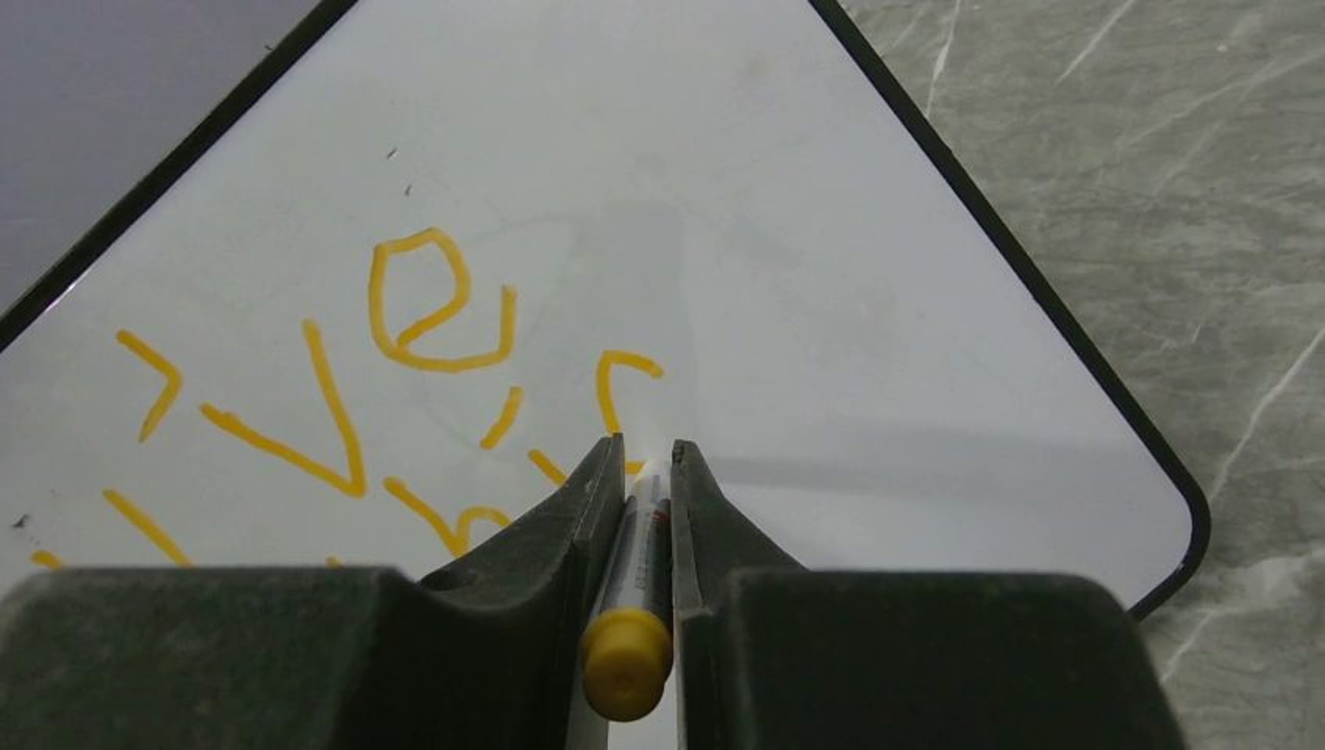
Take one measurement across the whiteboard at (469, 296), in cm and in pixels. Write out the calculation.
Real size ~ 27.9 cm
Edges: (37, 288), (1061, 307)
Apparent size = sqrt((1061 - 37)**2 + (307 - 288)**2) = 1024 px
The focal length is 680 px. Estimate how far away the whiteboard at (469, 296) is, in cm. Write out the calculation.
Depth = focal length * real size / apparent size = 680 * 27.9 / 1024 = 18.5 cm
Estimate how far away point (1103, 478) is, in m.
0.20
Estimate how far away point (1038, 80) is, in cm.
34.6
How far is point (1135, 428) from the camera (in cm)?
19.8
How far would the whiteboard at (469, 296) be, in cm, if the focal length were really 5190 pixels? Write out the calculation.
Depth = focal length * real size / apparent size = 5190 * 27.9 / 1024 = 141.4 cm
